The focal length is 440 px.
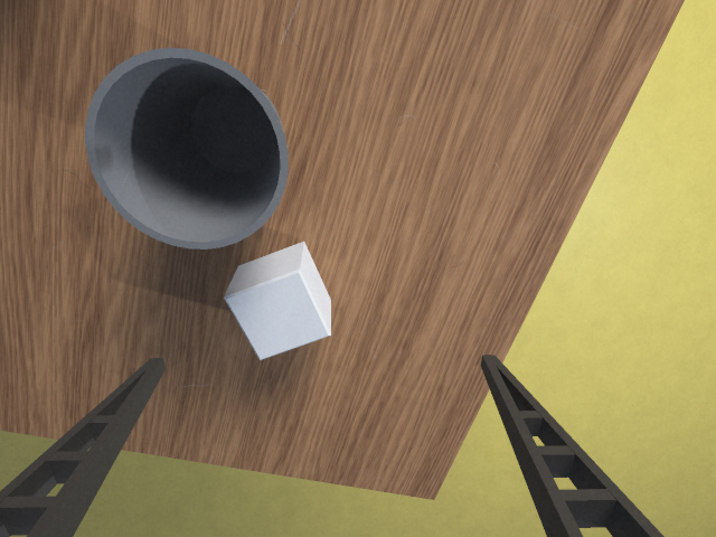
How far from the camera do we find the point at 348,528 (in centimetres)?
159.3

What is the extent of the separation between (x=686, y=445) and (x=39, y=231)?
6.343ft

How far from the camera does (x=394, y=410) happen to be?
1.044 feet

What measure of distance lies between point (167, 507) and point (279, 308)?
1.613 m

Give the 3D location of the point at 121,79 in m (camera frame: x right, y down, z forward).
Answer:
(-0.080, -0.064, 0.149)

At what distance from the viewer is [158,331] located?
0.281 meters

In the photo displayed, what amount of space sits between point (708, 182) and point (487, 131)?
1.233 metres

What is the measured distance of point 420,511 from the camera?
1578mm

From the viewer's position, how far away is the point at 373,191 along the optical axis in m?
0.252

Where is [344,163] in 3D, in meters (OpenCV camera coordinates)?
(-0.008, -0.058, 0.245)

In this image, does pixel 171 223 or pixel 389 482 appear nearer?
pixel 171 223

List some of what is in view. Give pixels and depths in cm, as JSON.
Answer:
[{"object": "block", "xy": [280, 301], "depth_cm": 22.9}, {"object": "cup", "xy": [187, 148], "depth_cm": 22.3}]

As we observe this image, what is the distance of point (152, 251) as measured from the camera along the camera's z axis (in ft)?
0.851

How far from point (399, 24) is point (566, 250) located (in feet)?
3.666

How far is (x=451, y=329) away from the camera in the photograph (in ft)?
0.962

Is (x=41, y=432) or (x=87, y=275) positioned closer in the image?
(x=87, y=275)

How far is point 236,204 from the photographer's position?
201mm

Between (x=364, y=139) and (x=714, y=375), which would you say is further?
(x=714, y=375)
